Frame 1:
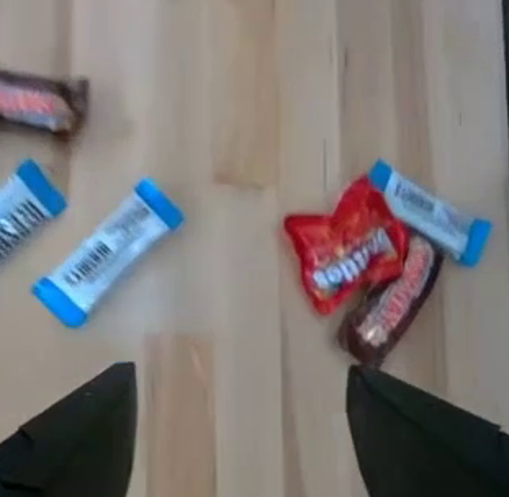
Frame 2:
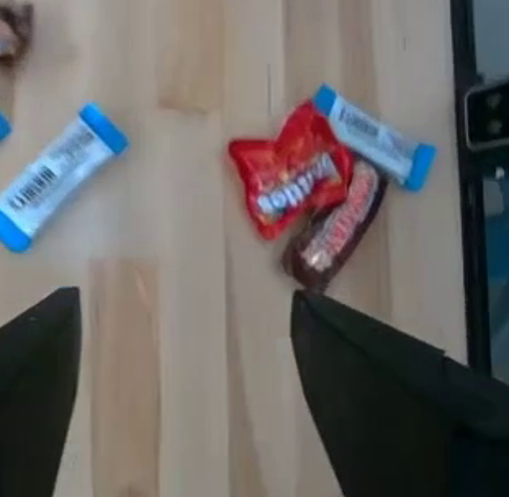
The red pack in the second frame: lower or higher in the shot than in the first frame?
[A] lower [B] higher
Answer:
B
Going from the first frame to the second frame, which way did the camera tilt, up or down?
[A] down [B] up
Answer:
A
